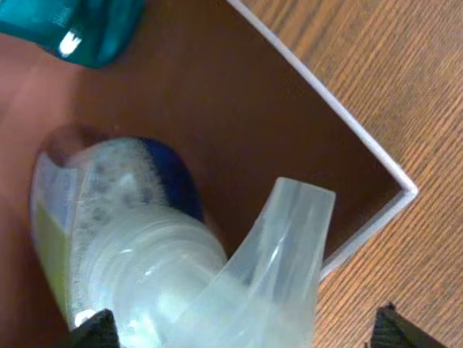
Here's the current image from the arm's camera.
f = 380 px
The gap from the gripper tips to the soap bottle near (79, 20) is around 15 centimeters.
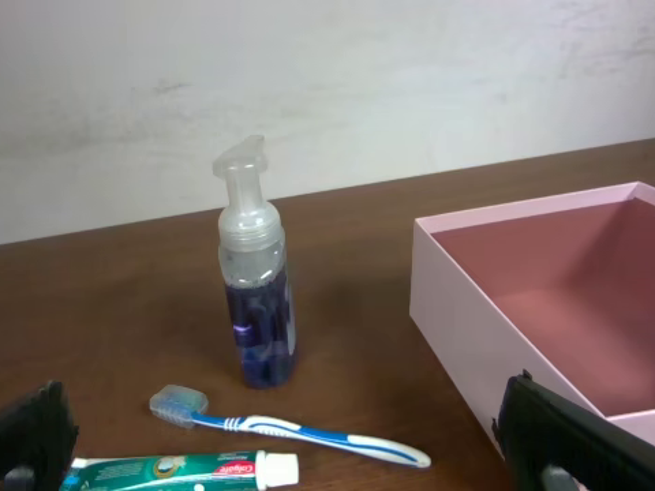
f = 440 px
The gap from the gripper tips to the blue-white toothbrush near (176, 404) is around 24 centimeters.
